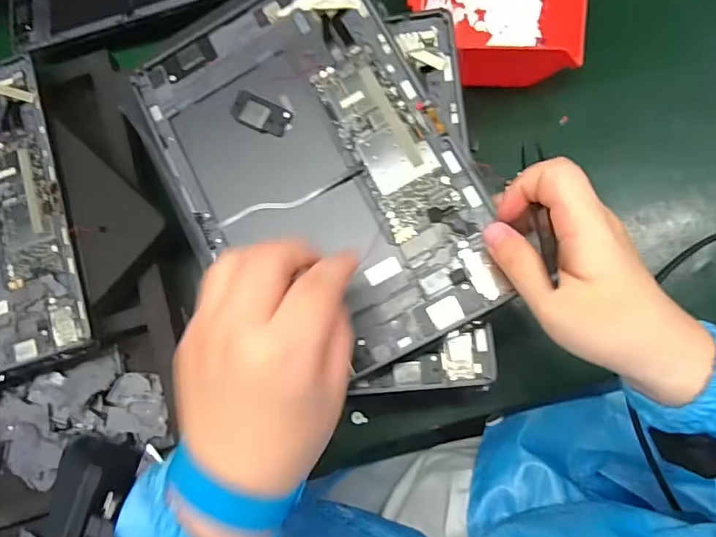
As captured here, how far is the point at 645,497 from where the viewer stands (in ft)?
1.262

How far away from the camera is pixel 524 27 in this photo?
1.468 ft

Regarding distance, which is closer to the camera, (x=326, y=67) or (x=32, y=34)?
(x=326, y=67)

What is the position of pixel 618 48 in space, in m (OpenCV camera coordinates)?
(0.219, -0.184, 0.439)

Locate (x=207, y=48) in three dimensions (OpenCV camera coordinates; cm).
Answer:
(-10.3, -15.0, 35.1)

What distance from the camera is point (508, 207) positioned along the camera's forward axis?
26.8 cm

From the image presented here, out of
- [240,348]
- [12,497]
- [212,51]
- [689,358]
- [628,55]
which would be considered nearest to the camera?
[240,348]

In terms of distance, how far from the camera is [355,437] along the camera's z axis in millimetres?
540

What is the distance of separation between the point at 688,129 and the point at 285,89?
33.1 centimetres

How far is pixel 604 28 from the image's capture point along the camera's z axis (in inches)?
17.33

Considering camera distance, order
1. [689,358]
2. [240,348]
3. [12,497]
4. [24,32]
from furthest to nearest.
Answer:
[24,32] > [12,497] > [689,358] > [240,348]

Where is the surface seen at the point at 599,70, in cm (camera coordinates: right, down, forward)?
(20.3, -16.6, 43.9)

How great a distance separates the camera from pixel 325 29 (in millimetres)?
337

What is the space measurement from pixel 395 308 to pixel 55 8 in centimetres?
45.3

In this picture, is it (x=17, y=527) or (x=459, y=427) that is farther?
(x=459, y=427)

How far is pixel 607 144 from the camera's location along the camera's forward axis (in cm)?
43.5

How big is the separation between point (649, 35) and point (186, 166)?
396 mm

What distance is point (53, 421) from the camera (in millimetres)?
391

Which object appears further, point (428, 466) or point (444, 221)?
point (428, 466)

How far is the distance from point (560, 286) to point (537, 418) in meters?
0.310

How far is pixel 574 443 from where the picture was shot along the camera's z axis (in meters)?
0.469

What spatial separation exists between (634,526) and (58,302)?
1.344ft

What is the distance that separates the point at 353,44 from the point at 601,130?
23.4 cm
